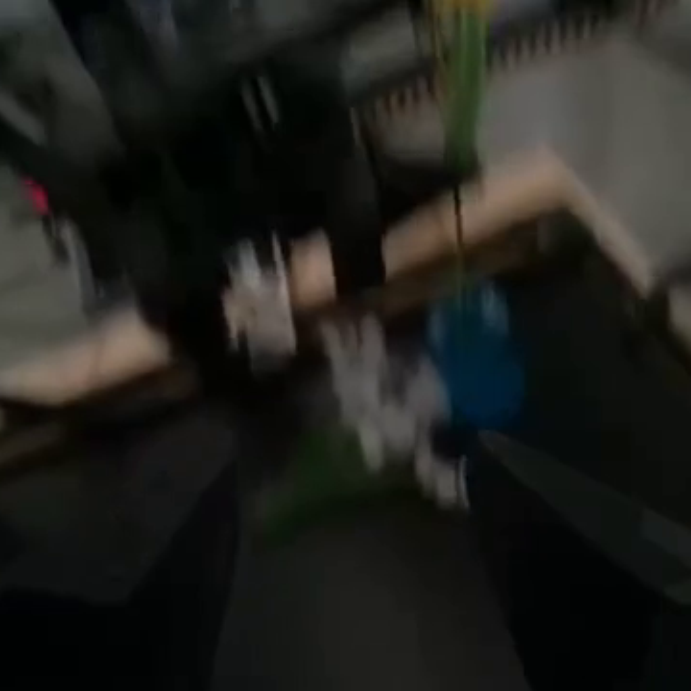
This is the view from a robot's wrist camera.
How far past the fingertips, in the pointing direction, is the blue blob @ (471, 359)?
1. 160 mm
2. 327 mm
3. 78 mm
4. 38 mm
2. 327 mm
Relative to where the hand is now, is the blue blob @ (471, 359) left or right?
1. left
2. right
2. right
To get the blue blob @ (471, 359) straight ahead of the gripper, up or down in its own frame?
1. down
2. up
1. down
